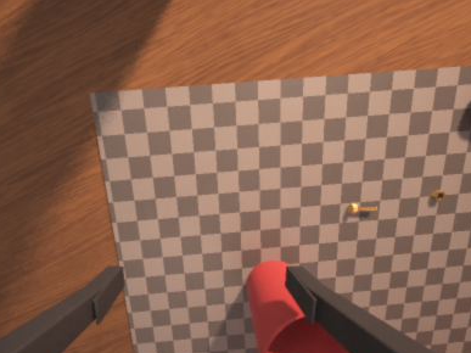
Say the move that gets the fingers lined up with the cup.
Right by 0.084 m / down by 0.085 m.
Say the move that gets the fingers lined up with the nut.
Right by 0.239 m / up by 0.045 m.
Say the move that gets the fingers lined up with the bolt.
Right by 0.148 m / up by 0.033 m.
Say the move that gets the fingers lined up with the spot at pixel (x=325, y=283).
Right by 0.134 m / down by 0.053 m.
